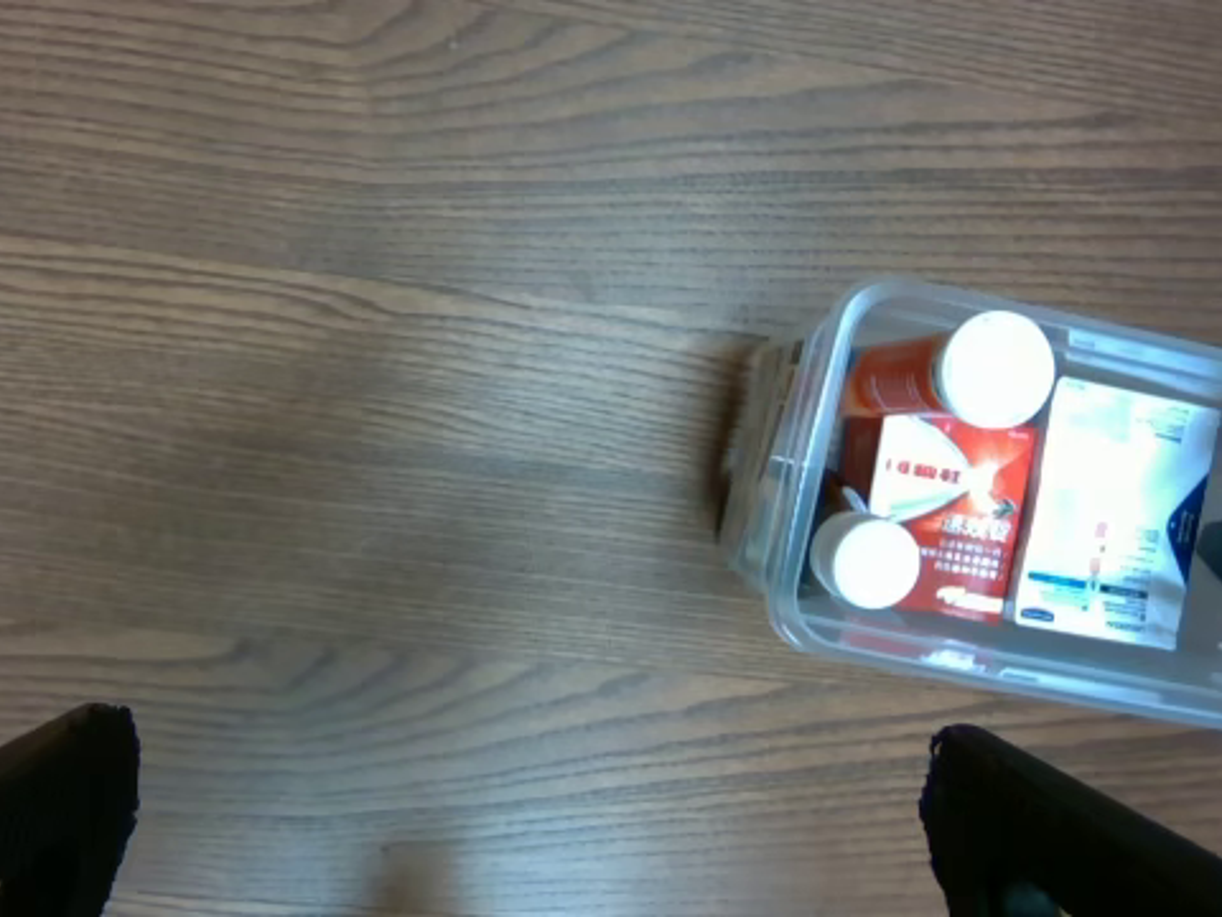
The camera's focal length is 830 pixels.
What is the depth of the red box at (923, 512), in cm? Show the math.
Physical span: about 6.8 cm
Opposite edges: (869, 505), (1020, 527)
Span in the image = sqrt((1020 - 869)^2 + (527 - 505)^2) = 153 px
Depth = focal length * physical span / span in the image = 830 * 6.8 / 153 = 36.9 cm
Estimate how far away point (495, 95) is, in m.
0.35
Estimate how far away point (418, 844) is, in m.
0.38
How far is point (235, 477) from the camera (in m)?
0.36
